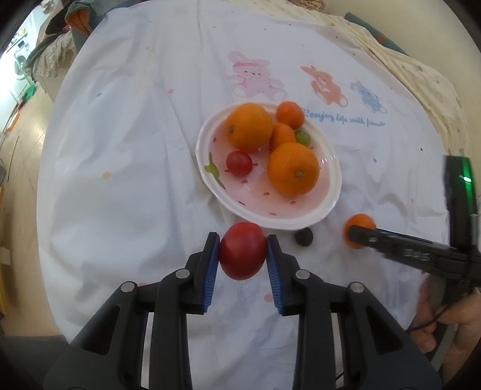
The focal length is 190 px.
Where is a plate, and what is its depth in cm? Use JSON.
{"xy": [332, 204], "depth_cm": 21.0}
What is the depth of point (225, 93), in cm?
27.6
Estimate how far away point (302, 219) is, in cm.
19.9
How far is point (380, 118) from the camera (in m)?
0.343
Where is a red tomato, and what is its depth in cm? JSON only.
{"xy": [242, 254], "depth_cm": 10.8}
